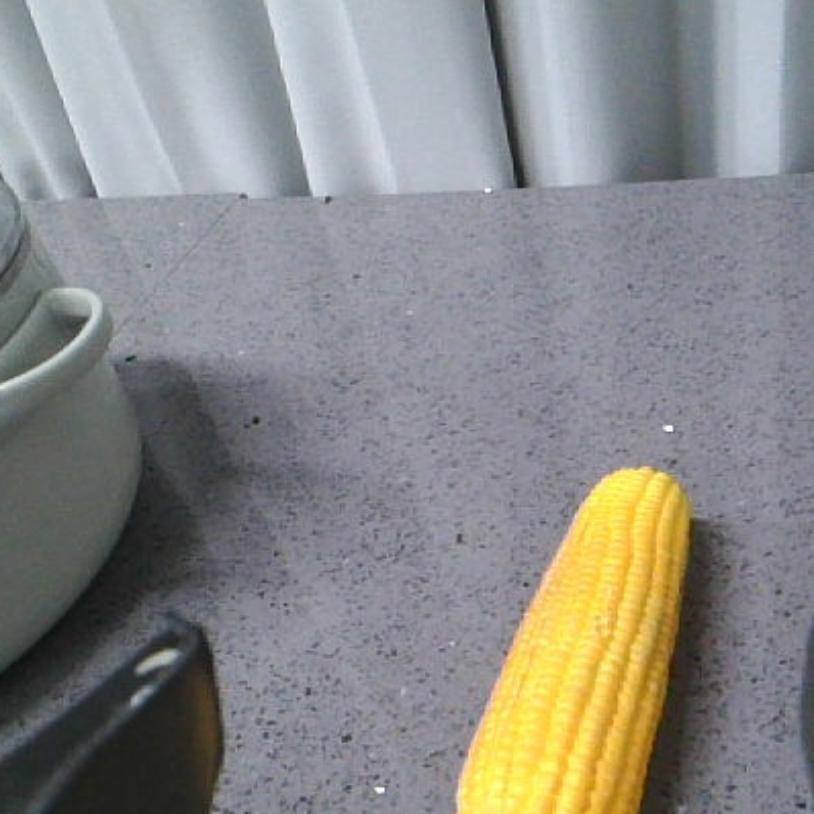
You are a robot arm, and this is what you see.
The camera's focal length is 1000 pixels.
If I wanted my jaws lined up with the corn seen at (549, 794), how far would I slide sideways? right by 0.013 metres
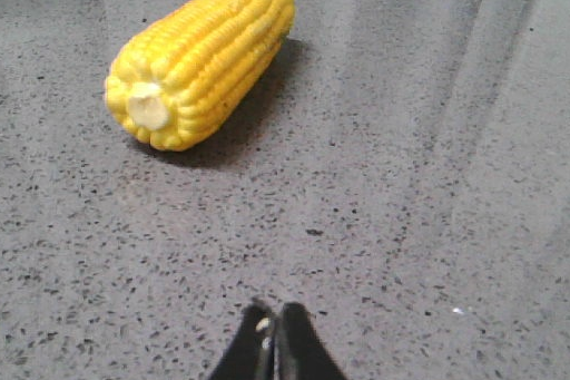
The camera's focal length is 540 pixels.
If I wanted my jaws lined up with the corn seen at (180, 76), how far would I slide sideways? left by 0.035 metres
